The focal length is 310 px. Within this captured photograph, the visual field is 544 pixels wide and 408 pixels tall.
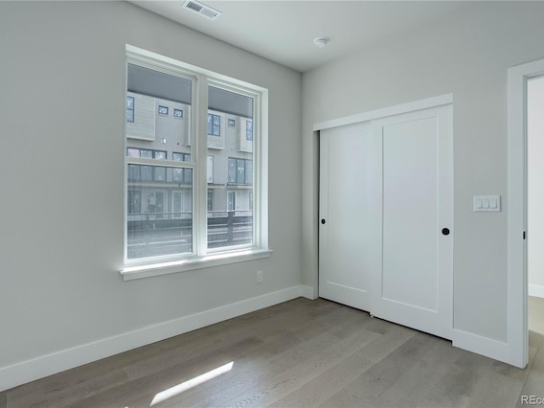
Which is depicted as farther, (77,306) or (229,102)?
(229,102)

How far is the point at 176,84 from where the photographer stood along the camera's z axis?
3023 mm

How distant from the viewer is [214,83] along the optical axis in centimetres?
330

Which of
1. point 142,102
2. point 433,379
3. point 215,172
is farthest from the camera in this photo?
point 215,172

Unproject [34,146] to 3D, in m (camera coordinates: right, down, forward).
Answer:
(-1.64, -0.40, 2.16)

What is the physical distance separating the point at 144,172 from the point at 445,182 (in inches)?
106

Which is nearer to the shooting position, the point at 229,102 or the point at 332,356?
the point at 332,356

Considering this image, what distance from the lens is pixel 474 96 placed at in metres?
2.52

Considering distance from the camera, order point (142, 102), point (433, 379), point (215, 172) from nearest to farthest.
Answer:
1. point (433, 379)
2. point (142, 102)
3. point (215, 172)

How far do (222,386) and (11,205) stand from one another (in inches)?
72.9

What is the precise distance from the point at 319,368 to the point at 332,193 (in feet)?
6.66

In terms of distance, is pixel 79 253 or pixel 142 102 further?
pixel 142 102

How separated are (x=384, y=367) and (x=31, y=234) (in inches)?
106

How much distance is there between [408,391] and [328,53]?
321 centimetres

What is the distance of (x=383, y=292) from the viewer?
10.5 ft

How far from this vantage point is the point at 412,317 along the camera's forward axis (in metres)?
2.96

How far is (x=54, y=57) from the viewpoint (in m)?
2.24

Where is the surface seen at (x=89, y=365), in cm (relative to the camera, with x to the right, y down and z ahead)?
(-136, 121, 233)

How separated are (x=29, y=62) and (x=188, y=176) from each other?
56.1 inches

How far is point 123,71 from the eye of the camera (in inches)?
101

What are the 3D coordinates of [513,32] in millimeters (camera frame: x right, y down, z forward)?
(1834, -1303, 2315)

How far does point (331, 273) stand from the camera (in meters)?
3.78

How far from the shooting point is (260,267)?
354 cm
